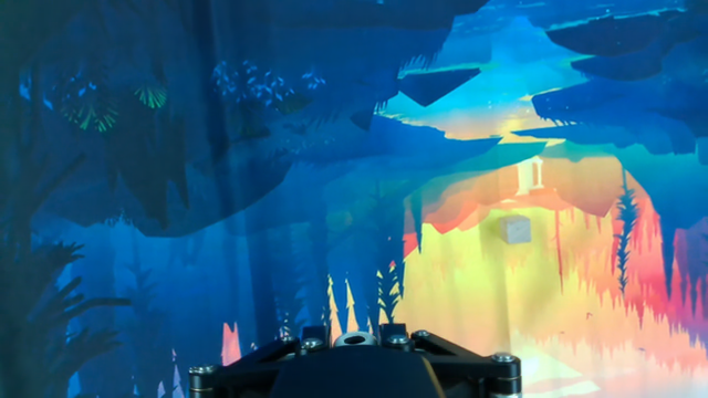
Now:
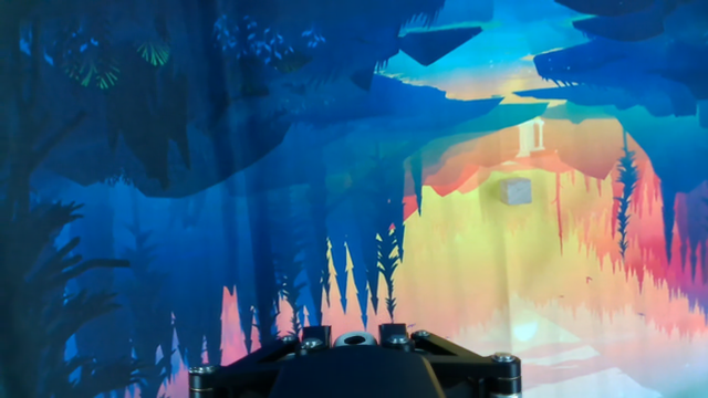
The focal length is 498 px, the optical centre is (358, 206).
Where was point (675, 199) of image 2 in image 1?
[675, 235]
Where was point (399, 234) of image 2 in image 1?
[400, 271]
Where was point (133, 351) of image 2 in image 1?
[135, 387]
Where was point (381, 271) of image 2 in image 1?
[381, 307]
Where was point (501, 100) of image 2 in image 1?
[500, 139]
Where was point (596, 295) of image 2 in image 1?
[596, 331]
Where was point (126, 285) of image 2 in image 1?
[128, 324]
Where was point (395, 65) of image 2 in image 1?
[394, 106]
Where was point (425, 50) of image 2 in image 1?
[424, 91]
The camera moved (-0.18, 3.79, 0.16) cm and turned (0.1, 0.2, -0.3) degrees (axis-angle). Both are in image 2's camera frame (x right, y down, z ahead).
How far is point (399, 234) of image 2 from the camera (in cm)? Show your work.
Same point in image 1: (400, 271)
Lens distortion: small
With the camera's turn undone = (400, 271) rotated by (-0.1, -0.2, 0.3) degrees = (398, 272)
Shift in y = 272 - 234 = 38 px
Pixels from centre = 272 - 206 = 66 px
Depth = (focal length * move down - pixels from centre * move ahead) / shift = (498 * 3.79 - 66 * 0.16) / 38 = (1887.42 - 10.56) / 38 = 1876.86 / 38 = 49.4 cm
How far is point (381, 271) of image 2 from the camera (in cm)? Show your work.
Same point in image 1: (381, 307)
Lens distortion: small
With the camera's turn undone = (381, 307) rotated by (-0.1, -0.2, 0.3) degrees = (379, 308)
Shift in y = 308 - 271 = 37 px
Pixels from centre = 308 - 206 = 102 px
Depth = (focal length * move down - pixels from centre * move ahead) / shift = (498 * 3.79 - 102 * 0.16) / 37 = (1887.42 - 16.32) / 37 = 1871.1 / 37 = 50.6 cm
